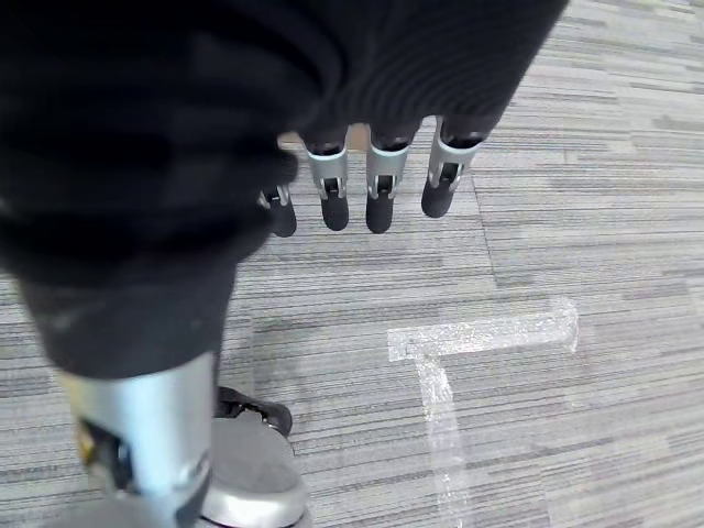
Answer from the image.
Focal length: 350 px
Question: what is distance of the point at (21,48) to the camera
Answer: 4.1 cm

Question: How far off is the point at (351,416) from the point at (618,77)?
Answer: 104.2 cm

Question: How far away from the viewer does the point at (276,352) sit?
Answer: 53.7 cm

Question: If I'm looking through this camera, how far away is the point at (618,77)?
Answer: 85.0 cm

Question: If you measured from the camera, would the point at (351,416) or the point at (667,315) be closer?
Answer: the point at (351,416)

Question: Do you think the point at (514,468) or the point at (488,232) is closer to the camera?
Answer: the point at (514,468)

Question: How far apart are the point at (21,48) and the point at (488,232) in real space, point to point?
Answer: 71.3 cm

